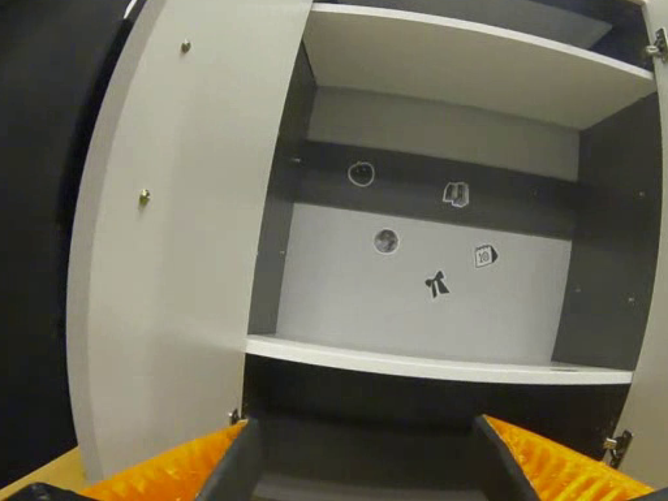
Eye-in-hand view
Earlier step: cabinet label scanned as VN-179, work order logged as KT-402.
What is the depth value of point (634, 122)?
approx. 423mm
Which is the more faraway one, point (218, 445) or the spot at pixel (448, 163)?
the spot at pixel (448, 163)
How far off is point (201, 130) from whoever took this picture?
approx. 229mm
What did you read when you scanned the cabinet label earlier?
It read VN-179.
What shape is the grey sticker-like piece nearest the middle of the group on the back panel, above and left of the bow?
It is round, like a disc.
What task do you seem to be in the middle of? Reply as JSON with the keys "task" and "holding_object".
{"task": "reaching toward or working at an open cabinet; the exact goal is unclear", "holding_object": false}
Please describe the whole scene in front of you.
You are facing an open cabinet with pale doors, white shelves and dark grey side walls. A few small sticker-like pieces, including a black bow, are on the back panel of the middle compartment. Your orange-tipped gripper fingers show at the bottom of the view.
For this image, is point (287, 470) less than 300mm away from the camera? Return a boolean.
false
